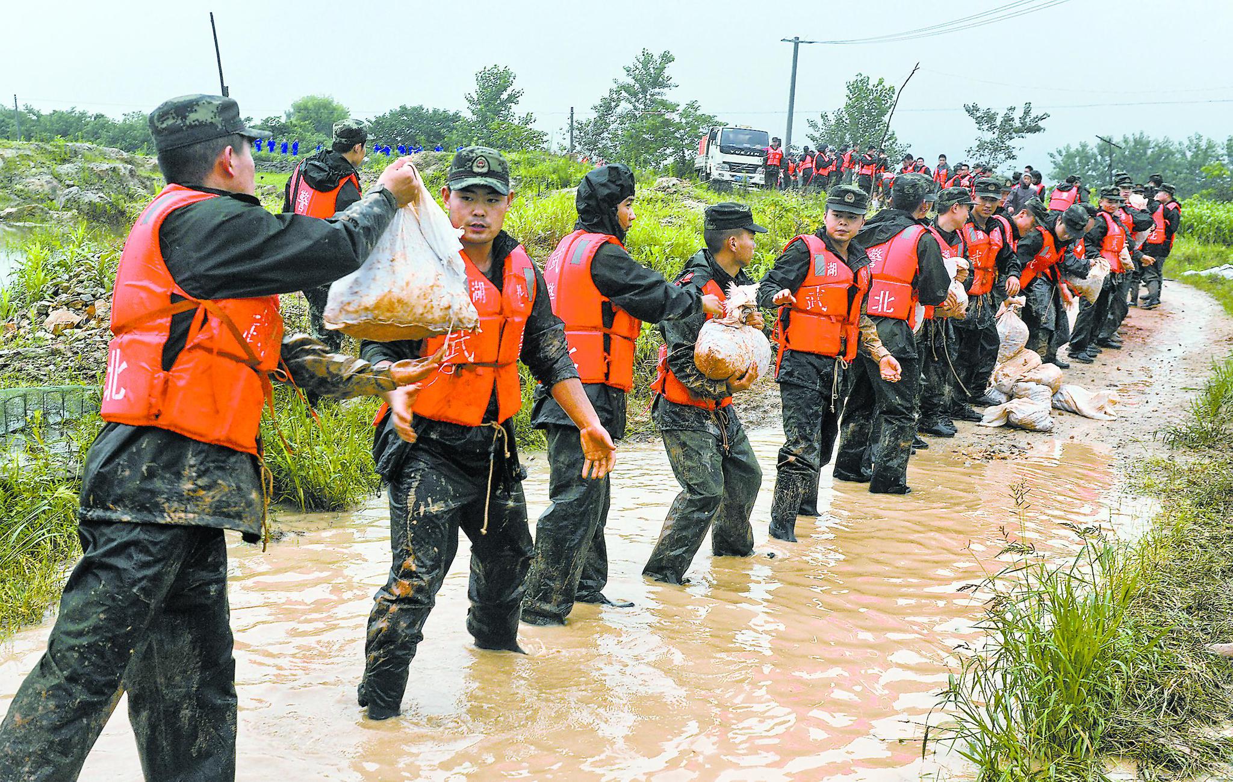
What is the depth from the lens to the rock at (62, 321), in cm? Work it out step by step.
Edge pixels: (45, 329), (81, 315)
Actual span parallel to the image plane ≈ 33.0 cm
Apparent span = √((81 − 45)² + (329 − 315)²) = 39 px
Focal length ≈ 1010 px
Distance from the camera = focal length × actual span / apparent span = 1010 × 33.0 / 39 = 854.6 cm
